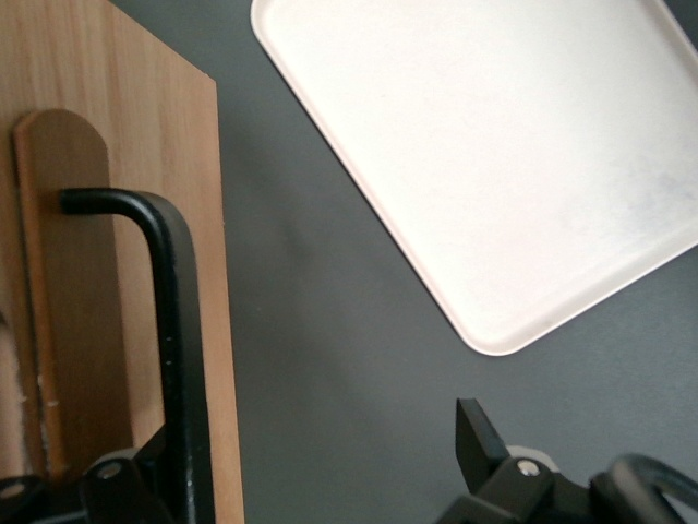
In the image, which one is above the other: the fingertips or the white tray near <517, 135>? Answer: In the image, the white tray near <517, 135> is above the fingertips.
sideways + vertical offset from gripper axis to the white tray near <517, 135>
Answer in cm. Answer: You'd move 14.6 centimetres right and 13.3 centimetres up.
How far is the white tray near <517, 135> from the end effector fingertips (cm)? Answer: Looks like 29.3 centimetres.
